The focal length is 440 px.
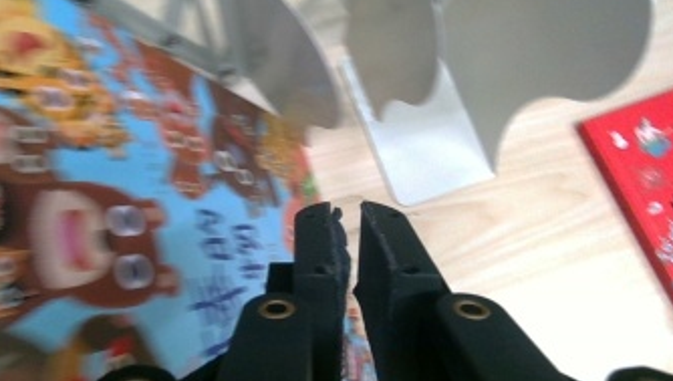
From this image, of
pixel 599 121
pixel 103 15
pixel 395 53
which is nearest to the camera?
pixel 103 15

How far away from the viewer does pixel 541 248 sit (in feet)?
1.132

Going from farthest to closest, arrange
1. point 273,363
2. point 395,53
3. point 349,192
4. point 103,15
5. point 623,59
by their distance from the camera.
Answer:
point 349,192 → point 395,53 → point 623,59 → point 103,15 → point 273,363

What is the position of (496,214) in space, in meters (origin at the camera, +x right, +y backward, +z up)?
(0.124, -0.349, -0.019)

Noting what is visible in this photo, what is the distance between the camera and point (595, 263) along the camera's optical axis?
347 millimetres

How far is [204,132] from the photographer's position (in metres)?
0.213

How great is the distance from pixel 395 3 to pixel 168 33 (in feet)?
0.415

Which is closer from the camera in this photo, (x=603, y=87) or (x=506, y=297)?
(x=603, y=87)

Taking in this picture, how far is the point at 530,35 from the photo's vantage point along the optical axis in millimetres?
283

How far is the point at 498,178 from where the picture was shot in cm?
35.8

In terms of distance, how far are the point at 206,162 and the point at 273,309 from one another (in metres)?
0.144

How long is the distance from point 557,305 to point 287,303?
320 millimetres

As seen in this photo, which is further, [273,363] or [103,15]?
[103,15]

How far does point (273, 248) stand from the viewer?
0.227 meters

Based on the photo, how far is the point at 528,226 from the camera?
0.349m

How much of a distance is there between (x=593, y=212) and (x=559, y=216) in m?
0.029

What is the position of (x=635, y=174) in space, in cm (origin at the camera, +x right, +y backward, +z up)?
(23.7, -36.2, 1.2)

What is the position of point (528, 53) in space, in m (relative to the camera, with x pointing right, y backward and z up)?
(0.122, -0.291, 0.087)

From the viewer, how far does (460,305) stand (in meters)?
0.073

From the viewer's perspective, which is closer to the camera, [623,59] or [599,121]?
[623,59]

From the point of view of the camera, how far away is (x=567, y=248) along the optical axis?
347 millimetres

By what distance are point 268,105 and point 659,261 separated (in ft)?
1.052
